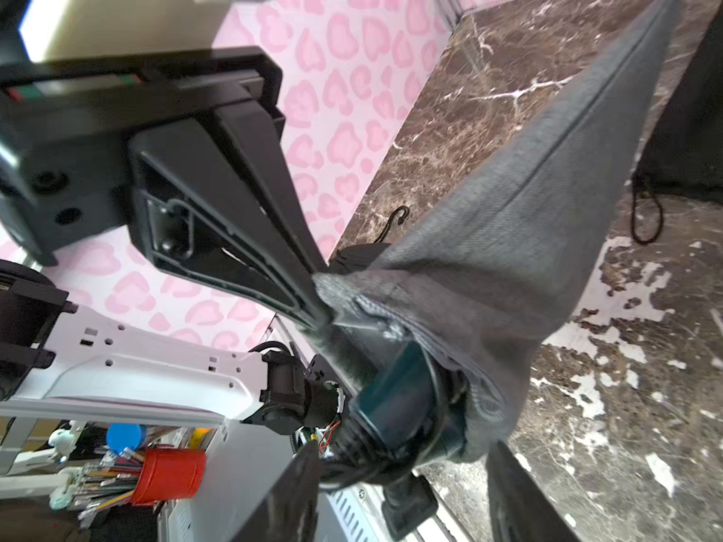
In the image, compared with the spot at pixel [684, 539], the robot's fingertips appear higher.
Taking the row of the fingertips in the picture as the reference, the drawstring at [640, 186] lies above it.
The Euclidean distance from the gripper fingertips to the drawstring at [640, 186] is 36.7 centimetres.
